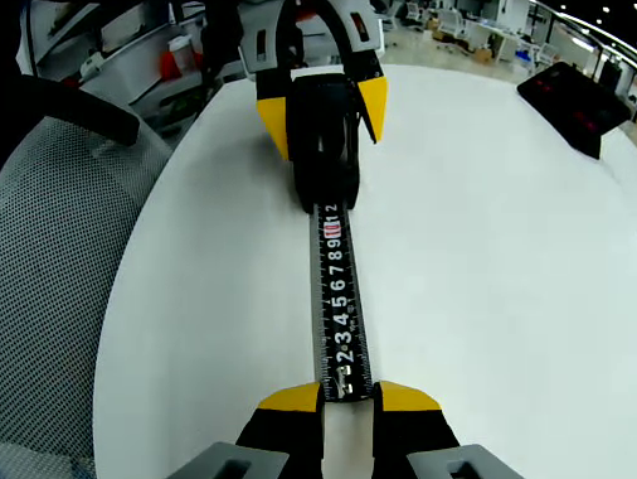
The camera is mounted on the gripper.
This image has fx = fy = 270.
What's the distance to point [548, 119] from the camera position?

Estimated at 28.1 cm.

In terms of depth, which comes first from the camera: point [186, 285] or point [487, 117]?

Looks like point [186, 285].

Point [179, 304] to point [479, 207], how far?

They're about 22.7 cm apart.

Please compute the straight-line distance between point [329, 427] and point [360, 454].

Roughly 2.1 cm in a straight line.

Let me check the distance from point [487, 117] to point [186, 285].

Around 36.8 cm.

How far back from the lens is point [329, 427]?

It's about 10.8 cm away.

Point [360, 454] or point [179, 304]: which one is nearer the camera?

Closer: point [360, 454]

